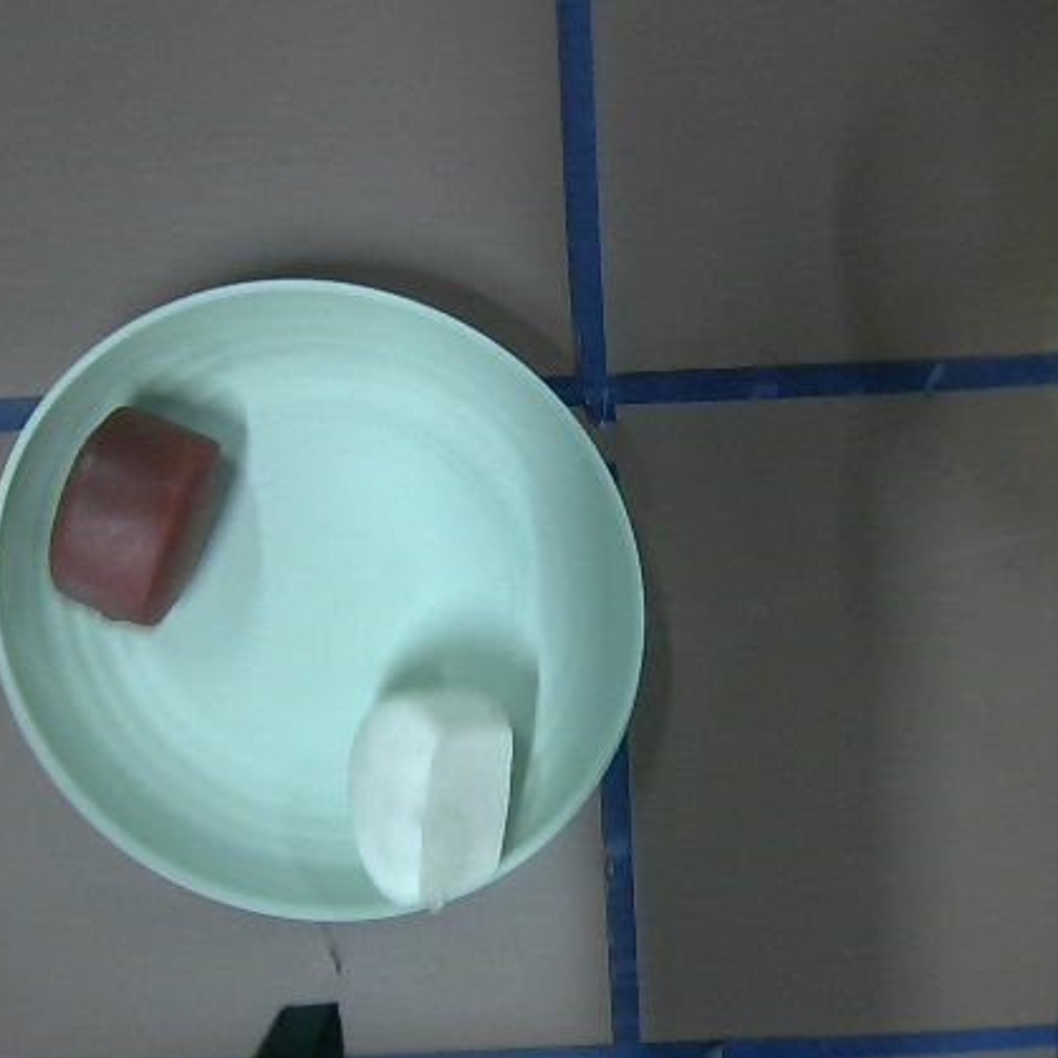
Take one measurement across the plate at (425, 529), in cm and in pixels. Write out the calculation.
Real size ≈ 19.9 cm
Edges: (14, 709), (615, 485)
Size in the image = sqrt((615 - 14)^2 + (709 - 485)^2) = 641 px
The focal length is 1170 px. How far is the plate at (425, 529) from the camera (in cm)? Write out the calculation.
Depth = focal length * real size / size in the image = 1170 * 19.9 / 641 = 36.3 cm
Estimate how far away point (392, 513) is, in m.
0.38
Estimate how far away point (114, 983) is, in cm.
42.7
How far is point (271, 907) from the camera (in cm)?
38.5
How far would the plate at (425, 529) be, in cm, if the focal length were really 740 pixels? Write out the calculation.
Depth = focal length * real size / size in the image = 740 * 19.9 / 641 = 23.0 cm
